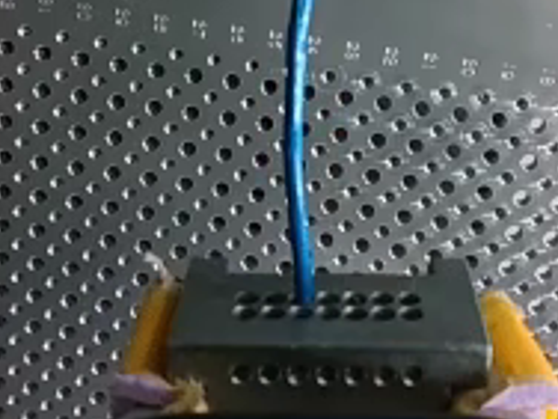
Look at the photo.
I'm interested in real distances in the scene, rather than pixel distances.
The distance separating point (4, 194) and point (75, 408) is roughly 136mm.
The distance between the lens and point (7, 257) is 515mm.
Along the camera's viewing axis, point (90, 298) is 515mm out.
